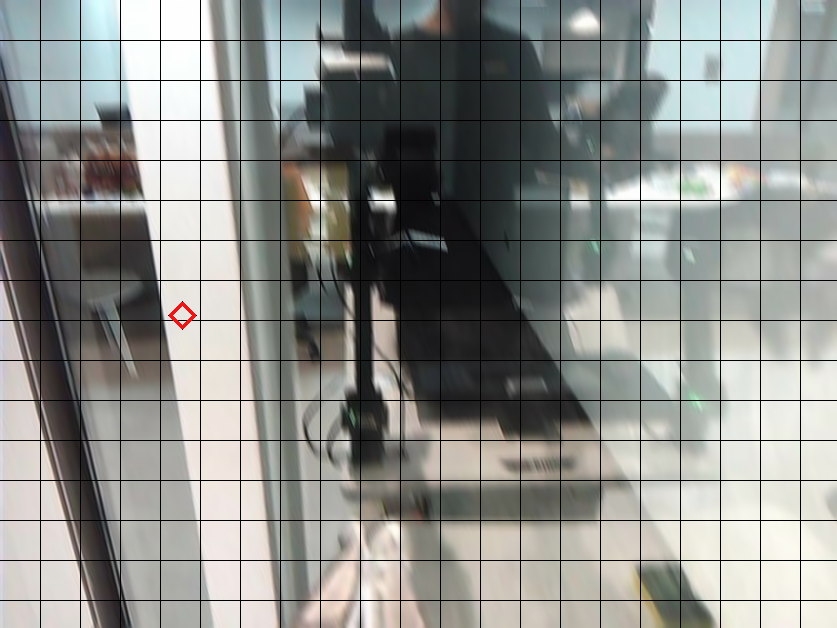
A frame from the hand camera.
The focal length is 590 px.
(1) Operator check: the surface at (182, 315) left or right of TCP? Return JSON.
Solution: {"estimate": "left"}
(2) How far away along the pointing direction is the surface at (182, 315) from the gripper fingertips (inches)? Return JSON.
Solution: {"estimate_in": 6.9}
